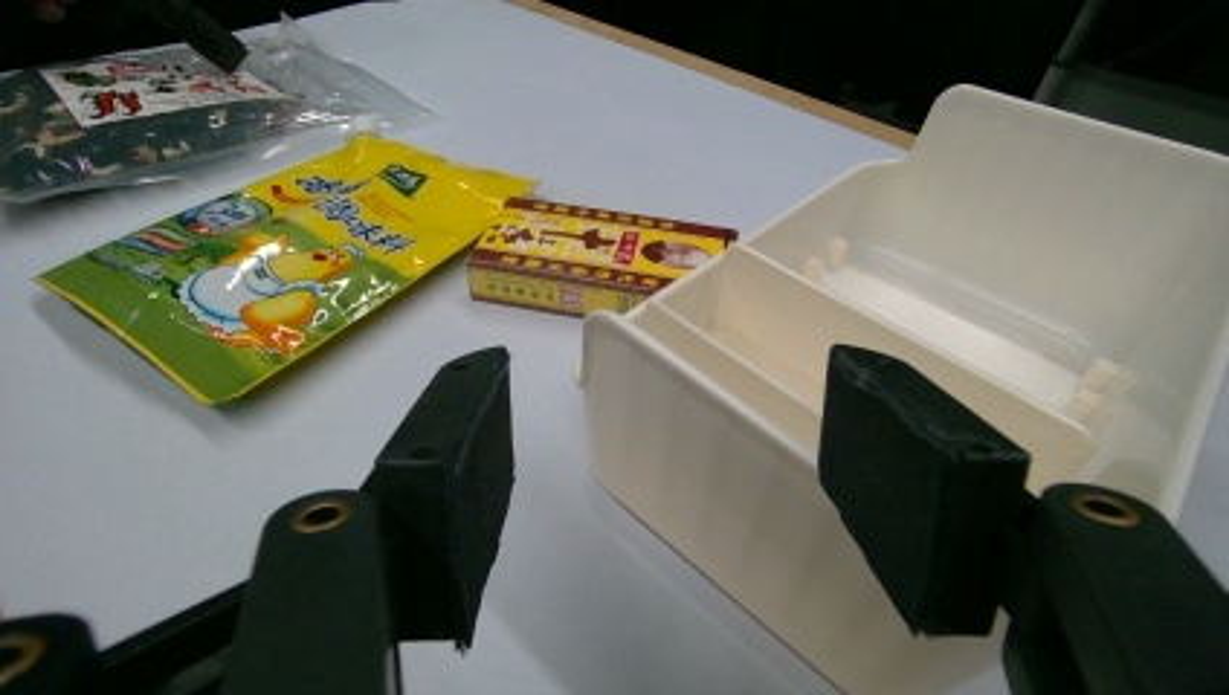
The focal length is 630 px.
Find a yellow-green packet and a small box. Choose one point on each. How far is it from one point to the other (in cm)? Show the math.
Yellow-green packet: at (242, 282), depth ≈ 27.7 cm
Small box: at (566, 259), depth ≈ 29.1 cm
Difference in the image plane ≈ 14.3 cm
Depth difference = 29.1 − 27.7 = 1.4 cm
Straight-line distance = √(difference in the image plane² + depth difference²) = √(14.3² + 1.4²) = 14.4 cm
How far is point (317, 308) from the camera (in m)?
0.27
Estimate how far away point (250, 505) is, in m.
0.22
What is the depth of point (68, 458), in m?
0.23
